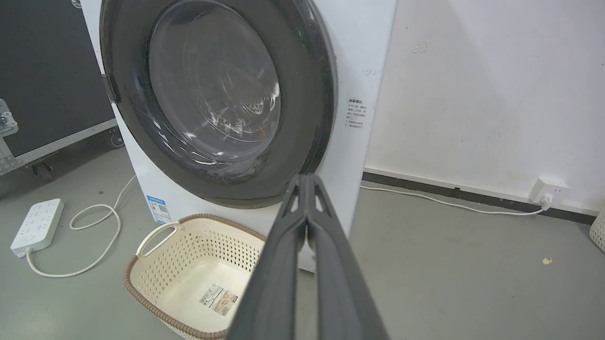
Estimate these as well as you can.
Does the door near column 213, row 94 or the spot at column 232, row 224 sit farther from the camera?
My answer is the spot at column 232, row 224.
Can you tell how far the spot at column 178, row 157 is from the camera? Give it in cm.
That's 51.8 cm.
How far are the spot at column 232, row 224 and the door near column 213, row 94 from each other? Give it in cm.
Roughly 31.6 cm in a straight line.
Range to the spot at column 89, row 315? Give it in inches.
Approximately 20.5 in.
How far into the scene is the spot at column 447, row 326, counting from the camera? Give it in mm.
Depth: 536 mm.
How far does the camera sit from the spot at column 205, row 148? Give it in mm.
It's roughly 539 mm from the lens.
